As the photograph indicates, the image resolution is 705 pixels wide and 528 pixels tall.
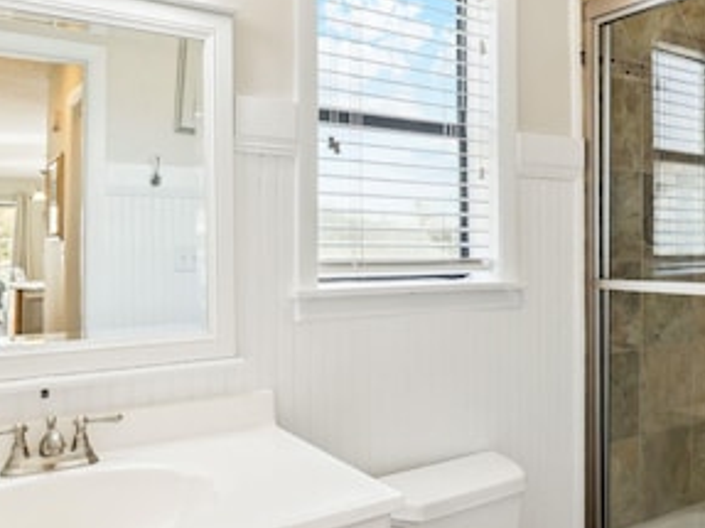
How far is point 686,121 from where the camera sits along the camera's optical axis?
1942 millimetres

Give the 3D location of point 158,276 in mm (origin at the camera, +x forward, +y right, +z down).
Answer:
(1457, -396, 23)

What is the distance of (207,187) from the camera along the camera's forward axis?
4.89 feet

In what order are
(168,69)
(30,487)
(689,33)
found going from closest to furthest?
(30,487) → (168,69) → (689,33)

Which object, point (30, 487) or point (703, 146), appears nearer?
point (30, 487)

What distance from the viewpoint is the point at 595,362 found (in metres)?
2.06

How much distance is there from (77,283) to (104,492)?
0.40 meters

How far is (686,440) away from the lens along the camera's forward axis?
207 cm

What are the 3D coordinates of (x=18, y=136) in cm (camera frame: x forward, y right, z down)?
(136, -63, -25)

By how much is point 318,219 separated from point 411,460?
2.16ft

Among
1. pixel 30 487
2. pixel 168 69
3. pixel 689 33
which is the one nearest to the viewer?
pixel 30 487

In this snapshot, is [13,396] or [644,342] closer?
[13,396]

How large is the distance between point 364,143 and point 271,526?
3.25ft

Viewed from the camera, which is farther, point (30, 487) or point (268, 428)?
point (268, 428)

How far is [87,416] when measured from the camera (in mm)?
1361

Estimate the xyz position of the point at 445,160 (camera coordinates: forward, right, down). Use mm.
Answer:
(1844, 261, -284)

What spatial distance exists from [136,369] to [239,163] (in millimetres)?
483

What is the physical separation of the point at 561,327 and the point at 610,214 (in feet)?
1.26

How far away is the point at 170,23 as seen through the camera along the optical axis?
1440 millimetres

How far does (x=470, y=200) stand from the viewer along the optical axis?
1894 millimetres

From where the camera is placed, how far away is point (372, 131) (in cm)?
172

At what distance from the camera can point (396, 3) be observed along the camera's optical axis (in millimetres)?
1762

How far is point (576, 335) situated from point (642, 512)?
584 mm
